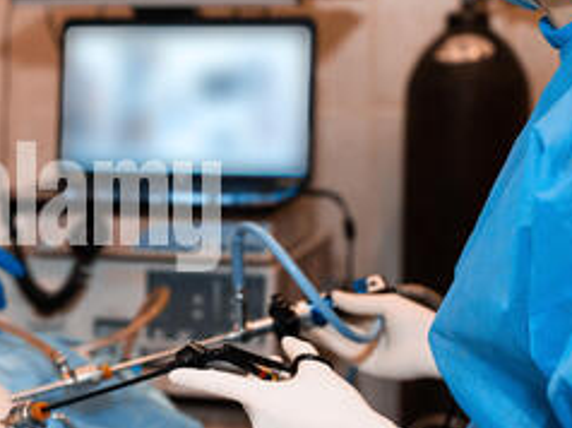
<question>Which of the laparoscopic instrument at (215, 345) and the spot at (210, 299) is the camera farther from?</question>
<answer>spot at (210, 299)</answer>
<question>How far from the laparoscopic instrument at (215, 345) is the spot at (75, 306), in feet?</question>
<answer>2.2</answer>
<question>I want to know how far the surgical instrument at (179, 361) is from the spot at (553, 217). (in feet)</question>
<answer>1.3</answer>
<question>Seen from the camera, which is farther off, the surgical instrument at (179, 361) or the spot at (553, 217)?</question>
<answer>surgical instrument at (179, 361)</answer>
